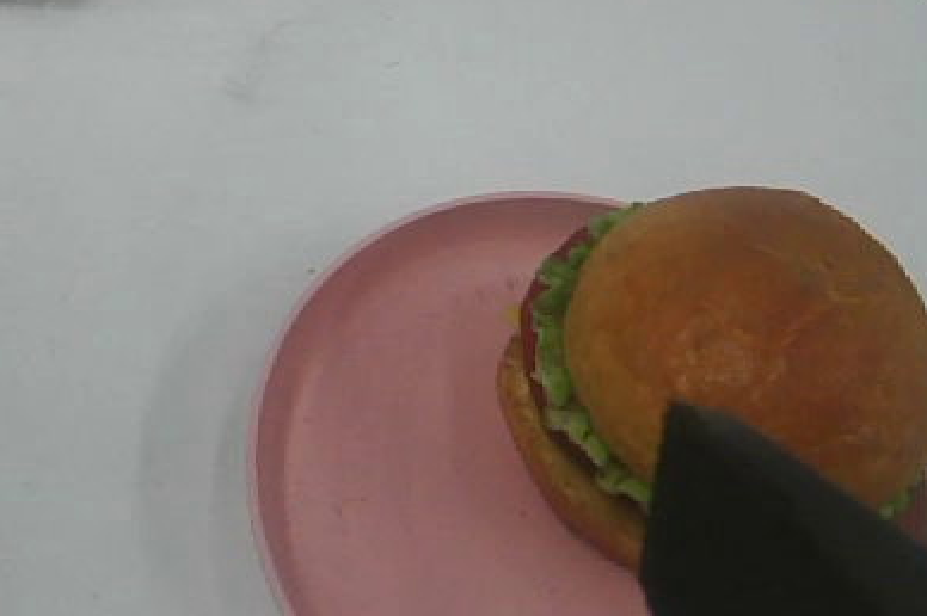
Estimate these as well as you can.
side-to-side offset of the burger from fingertips
Answer:
right 11.0 cm
side-to-side offset of the round pink plate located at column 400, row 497 from fingertips
Answer:
right 3.5 cm
If the end effector travels 28 cm straight along where it's pointed, does it stop short of the round pink plate? (yes/no)
Answer:
no
From the camera's perspective on the wrist, up or down to point at the round pink plate?
Answer:
down
Measured only along the gripper's pointing direction, how far away from the fingertips is the burger?
Answer:
around 16.6 cm
